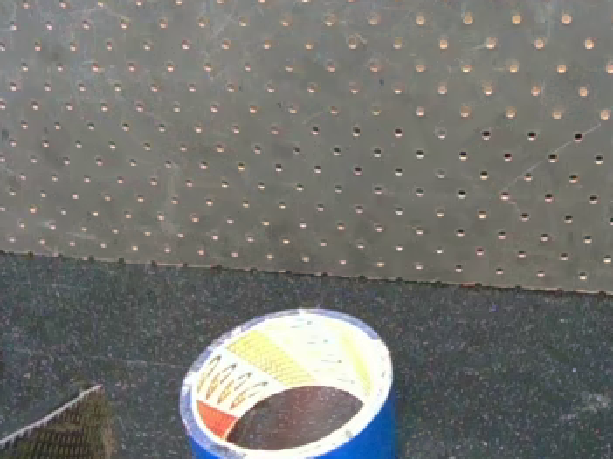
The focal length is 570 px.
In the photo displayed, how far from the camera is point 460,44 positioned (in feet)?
0.994

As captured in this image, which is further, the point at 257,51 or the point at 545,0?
the point at 257,51

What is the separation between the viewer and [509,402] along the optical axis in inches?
11.23

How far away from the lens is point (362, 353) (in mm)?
272

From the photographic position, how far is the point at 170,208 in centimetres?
40.9

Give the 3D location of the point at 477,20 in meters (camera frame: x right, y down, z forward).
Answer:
(0.092, -0.112, 0.295)

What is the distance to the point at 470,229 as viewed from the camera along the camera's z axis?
1.148 ft

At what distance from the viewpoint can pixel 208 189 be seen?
0.393 m

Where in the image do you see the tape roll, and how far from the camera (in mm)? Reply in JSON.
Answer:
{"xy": [290, 411], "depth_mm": 300}

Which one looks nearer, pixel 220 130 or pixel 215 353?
pixel 215 353

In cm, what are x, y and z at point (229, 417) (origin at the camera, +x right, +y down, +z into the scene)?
(-3.6, 9.1, 28.5)

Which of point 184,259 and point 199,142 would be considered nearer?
point 199,142

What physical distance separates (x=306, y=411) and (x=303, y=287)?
0.108m

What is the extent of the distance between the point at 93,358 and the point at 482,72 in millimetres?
280

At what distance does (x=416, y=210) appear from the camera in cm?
35.5

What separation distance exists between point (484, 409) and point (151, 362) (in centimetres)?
19.1

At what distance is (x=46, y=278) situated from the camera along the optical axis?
436 mm

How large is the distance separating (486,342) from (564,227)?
0.085 m
